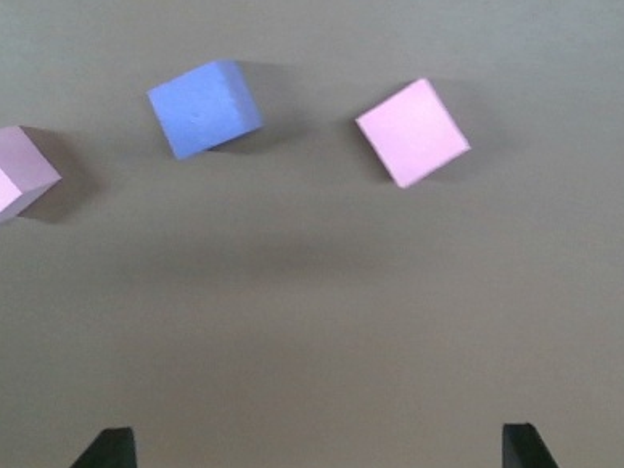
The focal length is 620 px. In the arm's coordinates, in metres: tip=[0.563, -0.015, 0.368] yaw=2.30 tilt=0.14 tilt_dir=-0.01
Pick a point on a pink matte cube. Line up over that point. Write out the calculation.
Pink matte cube: at (410, 131)
Spot straight below the gripper: (386, 181)
Gap right in the image ≈ 0.021 m
Gap up in the image ≈ 0.049 m
Image right, in the arm's axes = (cos(yaw), sin(yaw)) = (cos(2.30), sin(2.30)) = (-0.666, 0.746)
Image up, in the arm's axes = (-sin(yaw), cos(yaw)) = (-0.746, -0.666)
Move = gap right * image right + gap up * image up = 0.021 * (-0.666, 0.746) + 0.049 * (-0.746, -0.666) = (-0.051, -0.017) m
Goal = tip + move = (0.563, -0.015) + (-0.051, -0.017) = (0.512, -0.032) m
Length of the move = sqrt((-0.051)^2 + (-0.017)^2) = 0.054 m
Lined up already (within 0.02 m)? 0.054 >= 0.02, so no
